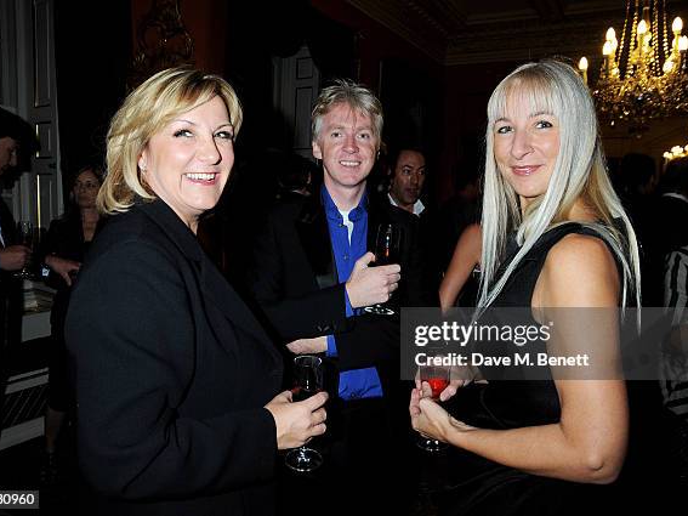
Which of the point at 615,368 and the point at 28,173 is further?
the point at 28,173

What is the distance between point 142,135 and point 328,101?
107 centimetres

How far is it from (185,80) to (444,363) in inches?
42.7

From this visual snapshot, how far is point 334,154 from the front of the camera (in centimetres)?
210

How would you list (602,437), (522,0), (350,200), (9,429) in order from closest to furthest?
(602,437), (350,200), (9,429), (522,0)

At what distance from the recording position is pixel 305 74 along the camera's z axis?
5944 millimetres

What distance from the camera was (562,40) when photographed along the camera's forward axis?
8.13 m

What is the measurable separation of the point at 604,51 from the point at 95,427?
569cm

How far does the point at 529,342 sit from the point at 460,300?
138cm

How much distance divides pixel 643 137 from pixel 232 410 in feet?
38.5

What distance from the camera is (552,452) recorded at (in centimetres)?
109

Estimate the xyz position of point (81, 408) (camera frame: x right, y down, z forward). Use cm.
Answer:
(-51, 30, 94)

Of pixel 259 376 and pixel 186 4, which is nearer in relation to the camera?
pixel 259 376

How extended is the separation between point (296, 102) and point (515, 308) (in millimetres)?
5328

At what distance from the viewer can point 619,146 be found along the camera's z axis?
33.5 feet

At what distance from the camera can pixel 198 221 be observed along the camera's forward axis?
153cm

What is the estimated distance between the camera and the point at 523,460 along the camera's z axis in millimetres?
1148

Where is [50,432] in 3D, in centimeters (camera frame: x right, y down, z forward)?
(-203, 121, 330)

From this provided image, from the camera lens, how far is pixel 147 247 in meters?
1.02

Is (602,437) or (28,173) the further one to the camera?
(28,173)

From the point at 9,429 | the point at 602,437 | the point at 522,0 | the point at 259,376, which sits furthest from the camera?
the point at 522,0

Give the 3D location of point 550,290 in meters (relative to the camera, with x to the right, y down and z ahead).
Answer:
(0.47, 0.07, 1.11)

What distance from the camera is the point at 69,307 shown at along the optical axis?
0.99 m
